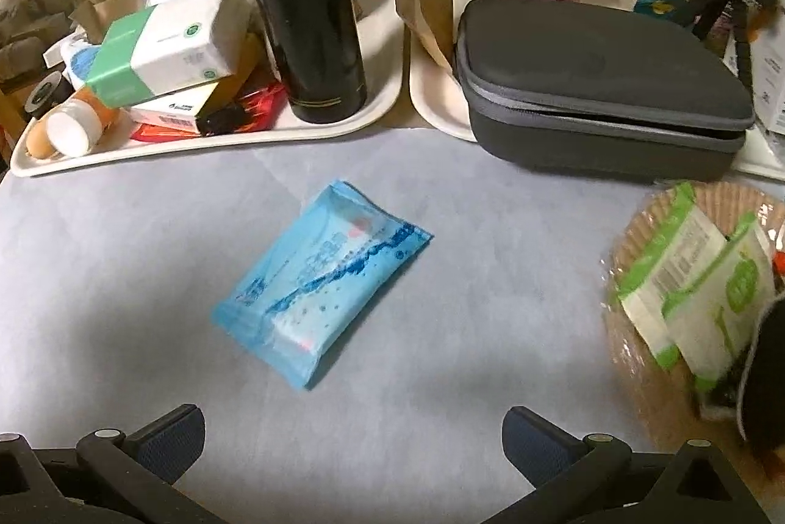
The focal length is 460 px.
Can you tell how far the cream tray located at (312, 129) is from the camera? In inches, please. 12.7
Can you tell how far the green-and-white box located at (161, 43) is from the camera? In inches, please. 11.5
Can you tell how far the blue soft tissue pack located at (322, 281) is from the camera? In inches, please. 10.6
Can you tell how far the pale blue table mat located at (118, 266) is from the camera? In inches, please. 12.4
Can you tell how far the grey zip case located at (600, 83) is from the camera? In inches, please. 8.8
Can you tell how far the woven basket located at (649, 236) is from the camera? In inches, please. 9.4
